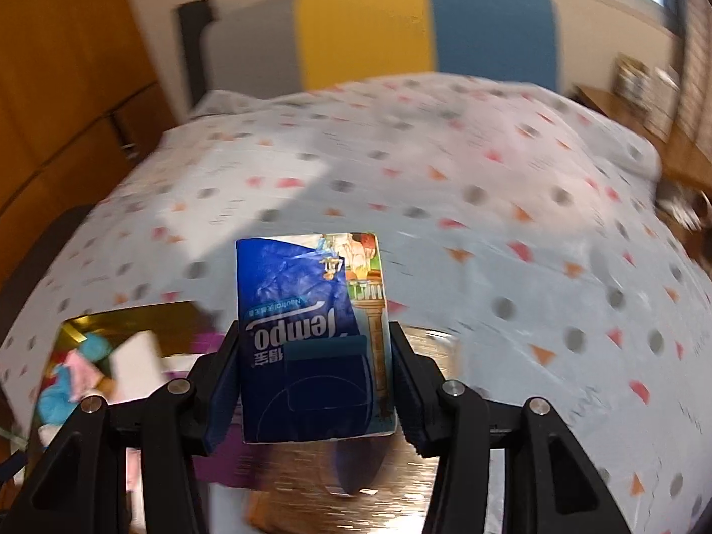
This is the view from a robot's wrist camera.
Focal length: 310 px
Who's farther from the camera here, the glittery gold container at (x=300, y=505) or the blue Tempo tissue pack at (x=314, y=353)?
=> the glittery gold container
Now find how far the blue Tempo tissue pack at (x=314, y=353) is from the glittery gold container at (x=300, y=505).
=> approx. 12.8 centimeters
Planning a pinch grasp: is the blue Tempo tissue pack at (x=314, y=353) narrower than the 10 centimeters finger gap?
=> yes
